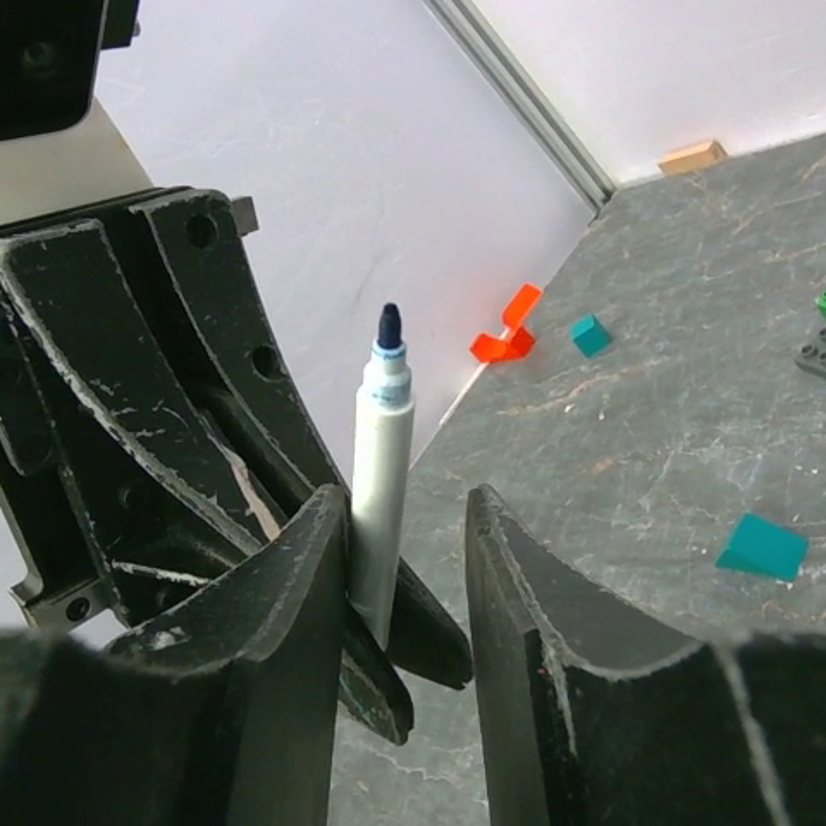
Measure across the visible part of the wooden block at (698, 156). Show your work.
Real size ≈ 7.0 cm
Edge pixels: (660, 167), (723, 149)
Size in the image = sqrt((723 - 660)^2 + (167 - 149)^2) = 66 px
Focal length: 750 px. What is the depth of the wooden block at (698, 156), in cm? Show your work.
Depth = focal length * real size / size in the image = 750 * 7.0 / 66 = 79.5 cm
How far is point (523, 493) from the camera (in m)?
0.61
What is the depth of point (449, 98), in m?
0.86
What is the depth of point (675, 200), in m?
0.76
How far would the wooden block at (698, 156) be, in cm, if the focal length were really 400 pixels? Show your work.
Depth = focal length * real size / size in the image = 400 * 7.0 / 66 = 42.4 cm
